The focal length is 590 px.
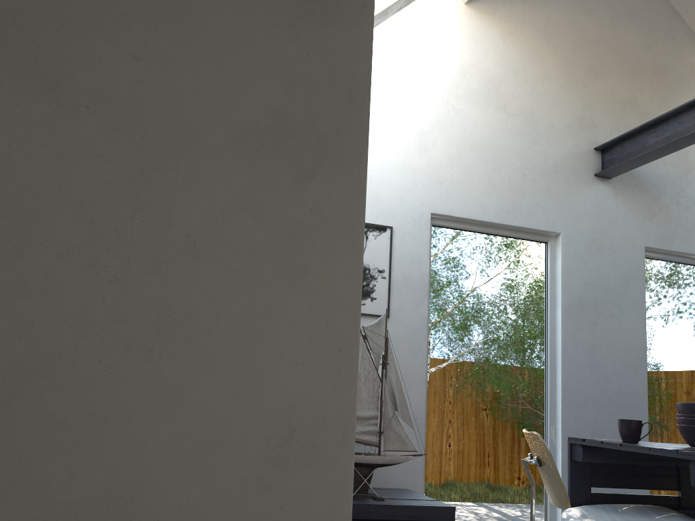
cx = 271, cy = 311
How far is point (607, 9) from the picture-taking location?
173 inches

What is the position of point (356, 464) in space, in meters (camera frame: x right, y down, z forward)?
(0.41, 0.78, 3.00)

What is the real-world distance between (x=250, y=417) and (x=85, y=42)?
3.60ft

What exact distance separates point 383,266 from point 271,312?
7.19 ft

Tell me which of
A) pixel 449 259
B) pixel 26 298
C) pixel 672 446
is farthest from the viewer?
pixel 449 259

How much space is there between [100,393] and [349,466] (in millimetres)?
695

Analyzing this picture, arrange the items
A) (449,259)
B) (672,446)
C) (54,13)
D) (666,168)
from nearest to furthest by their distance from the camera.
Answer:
(54,13), (672,446), (449,259), (666,168)

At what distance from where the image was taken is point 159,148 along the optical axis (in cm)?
161

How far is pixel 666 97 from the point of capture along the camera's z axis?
443 cm

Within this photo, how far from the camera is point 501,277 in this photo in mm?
4011

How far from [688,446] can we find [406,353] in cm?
148

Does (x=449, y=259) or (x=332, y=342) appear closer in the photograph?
(x=332, y=342)

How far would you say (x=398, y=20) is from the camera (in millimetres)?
3938

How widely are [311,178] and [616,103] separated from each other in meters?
3.70

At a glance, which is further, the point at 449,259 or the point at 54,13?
the point at 449,259

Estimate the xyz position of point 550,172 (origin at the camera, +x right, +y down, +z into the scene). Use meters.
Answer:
(1.91, -0.96, 4.09)

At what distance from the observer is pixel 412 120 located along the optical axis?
12.7 ft

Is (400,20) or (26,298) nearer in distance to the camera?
(26,298)

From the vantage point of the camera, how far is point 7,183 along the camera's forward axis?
1504 millimetres

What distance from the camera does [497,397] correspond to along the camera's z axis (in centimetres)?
390

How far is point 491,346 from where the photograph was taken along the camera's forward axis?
3930mm

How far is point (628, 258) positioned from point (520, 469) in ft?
5.55

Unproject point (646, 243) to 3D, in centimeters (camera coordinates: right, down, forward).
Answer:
(266, -48, 423)
